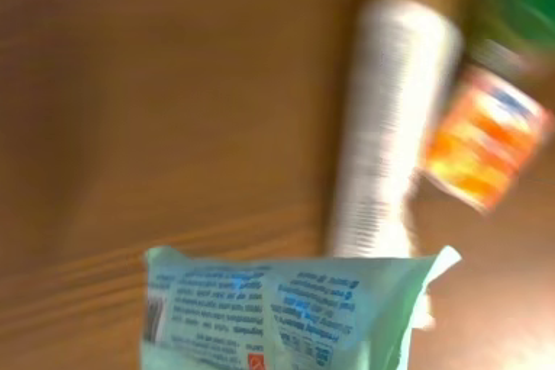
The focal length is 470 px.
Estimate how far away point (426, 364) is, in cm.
33.3
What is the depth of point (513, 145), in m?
0.306
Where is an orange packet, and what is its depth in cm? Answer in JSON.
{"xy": [496, 128], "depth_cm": 30.2}
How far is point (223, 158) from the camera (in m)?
0.317
